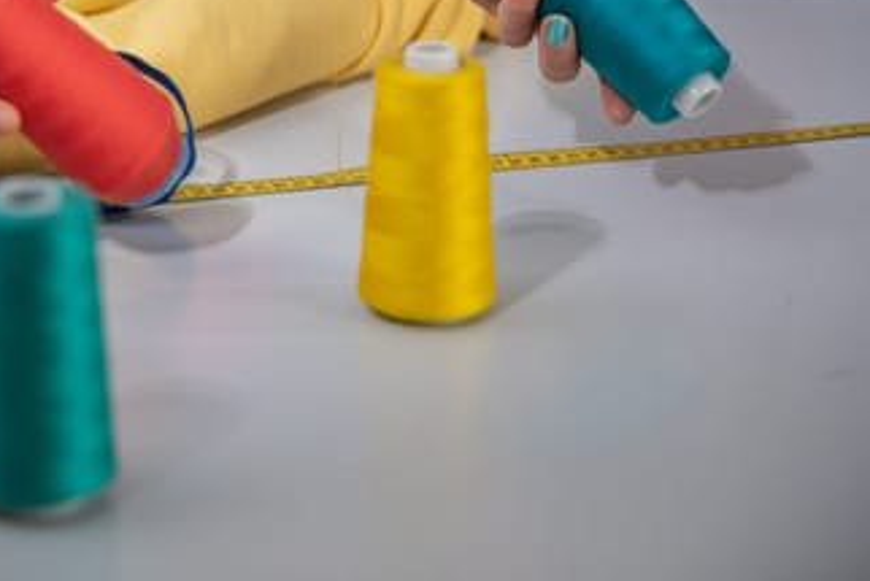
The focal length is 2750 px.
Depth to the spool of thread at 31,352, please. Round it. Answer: 94 centimetres
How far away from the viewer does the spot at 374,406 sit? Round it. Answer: 106 centimetres
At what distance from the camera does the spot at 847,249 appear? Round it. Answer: 121 centimetres
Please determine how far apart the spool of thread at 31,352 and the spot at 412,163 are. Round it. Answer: 22 centimetres
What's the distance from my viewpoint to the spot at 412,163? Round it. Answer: 109 centimetres
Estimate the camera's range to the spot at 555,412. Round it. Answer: 106 centimetres
